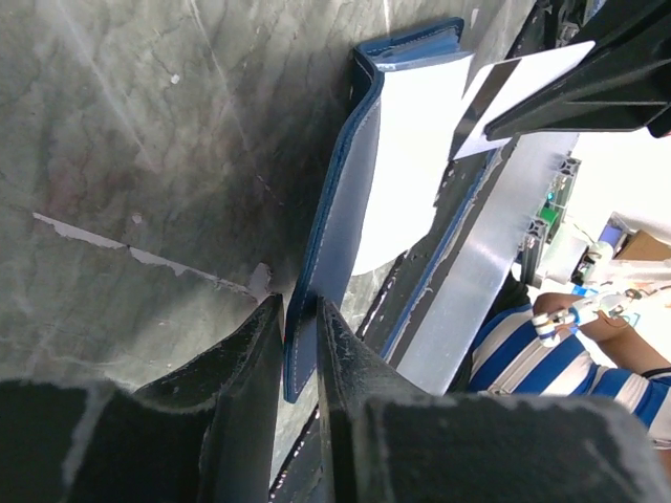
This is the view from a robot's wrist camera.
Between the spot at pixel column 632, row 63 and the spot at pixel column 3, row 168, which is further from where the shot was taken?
The spot at pixel column 632, row 63.
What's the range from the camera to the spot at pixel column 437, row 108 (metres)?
Approximately 0.20 meters.
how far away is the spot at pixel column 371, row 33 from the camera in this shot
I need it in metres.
Approximately 0.17 meters.
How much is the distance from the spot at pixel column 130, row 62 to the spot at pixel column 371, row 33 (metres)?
Approximately 0.10 meters.
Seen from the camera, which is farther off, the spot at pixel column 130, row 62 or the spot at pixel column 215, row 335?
The spot at pixel column 215, row 335.
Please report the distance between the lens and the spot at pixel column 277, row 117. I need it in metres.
Approximately 0.14 meters.
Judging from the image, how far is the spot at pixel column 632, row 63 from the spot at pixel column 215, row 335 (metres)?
Approximately 0.20 meters.
